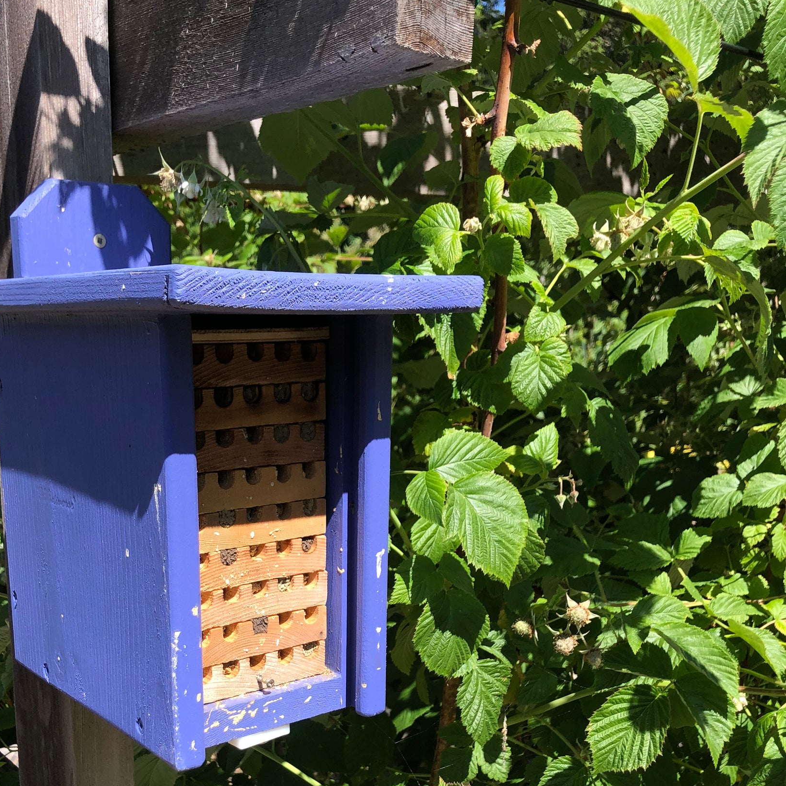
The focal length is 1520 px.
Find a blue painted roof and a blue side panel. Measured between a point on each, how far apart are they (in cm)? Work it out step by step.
Blue painted roof: pixel (227, 293), depth ≈ 66.8 cm
Blue side panel: pixel (105, 519), depth ≈ 79.4 cm
Offset in the image plane ≈ 11.6 cm
Depth offset = 79.4 - 66.8 = 12.6 cm
Distance = √(offset in the image plane² + depth offset²) = √(11.6² + 12.6²) = 17.1 cm
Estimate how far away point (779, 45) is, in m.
0.829
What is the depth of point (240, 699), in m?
0.802
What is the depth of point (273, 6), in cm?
74.6
